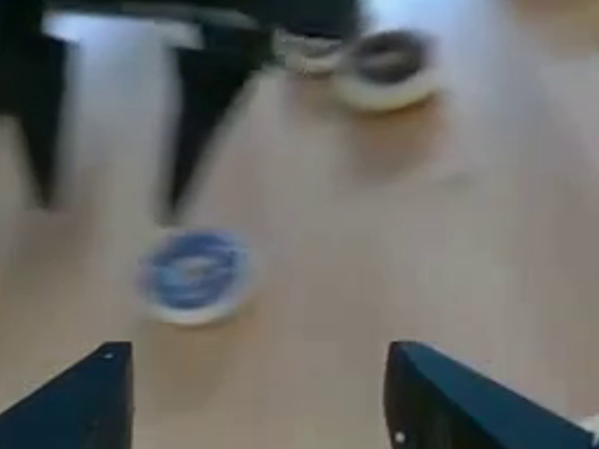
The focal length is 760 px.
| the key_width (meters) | not in the image |
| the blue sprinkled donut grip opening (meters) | 0.051 |
